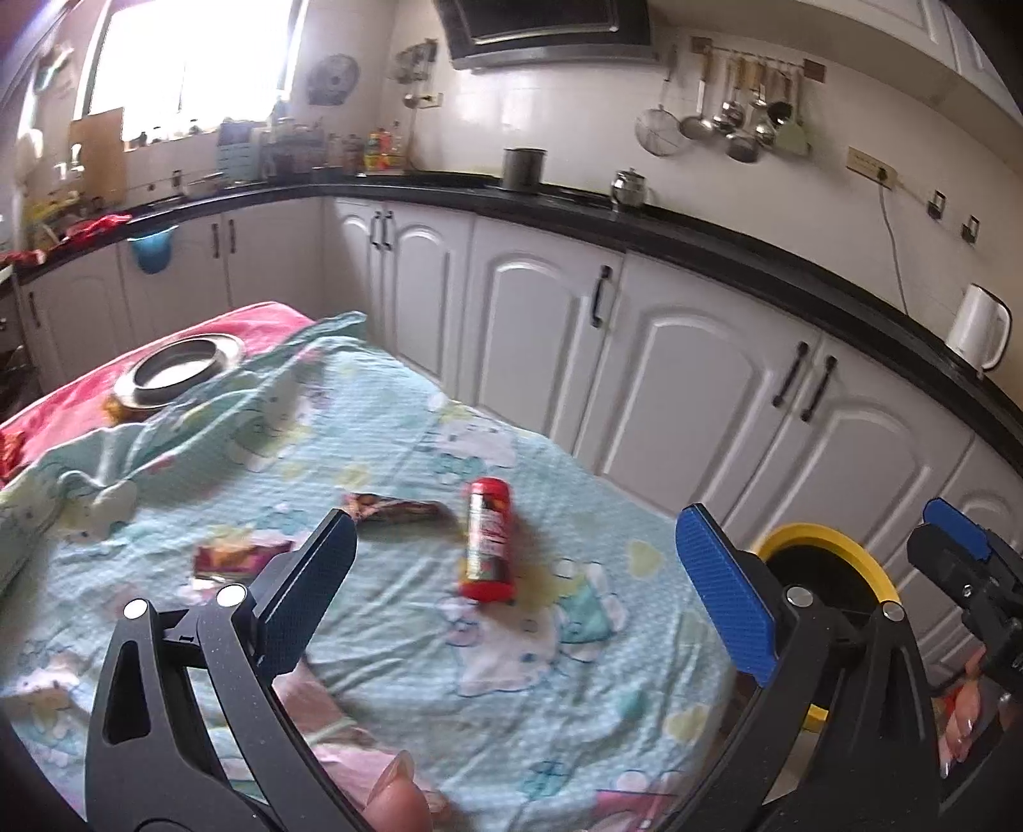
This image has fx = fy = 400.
Input: Estimate the red bottle's real width, not how big it looks in the image. (in m) Digits only.
Output: 0.029
Input: Measure how far the pale green patterned cloth at (397, 640) and the red bottle at (490, 544) are from each other. (in m) Digits only.
Output: 0.087
